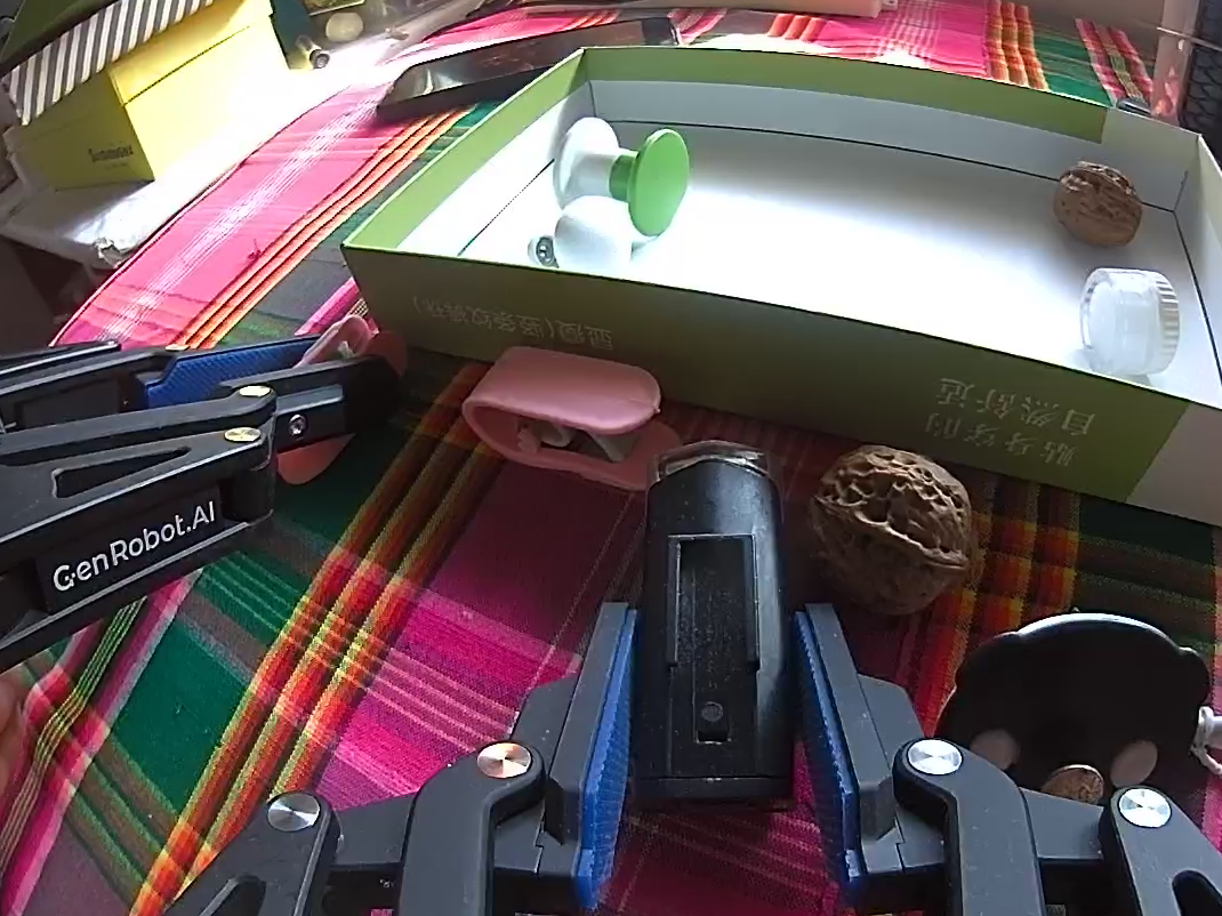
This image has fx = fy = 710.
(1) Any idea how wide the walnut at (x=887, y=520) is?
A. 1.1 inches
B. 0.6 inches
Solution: A.
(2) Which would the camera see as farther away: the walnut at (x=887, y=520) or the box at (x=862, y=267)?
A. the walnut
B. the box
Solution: B.
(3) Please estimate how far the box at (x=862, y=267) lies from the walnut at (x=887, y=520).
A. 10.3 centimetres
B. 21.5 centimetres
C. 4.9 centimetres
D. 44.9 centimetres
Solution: A.
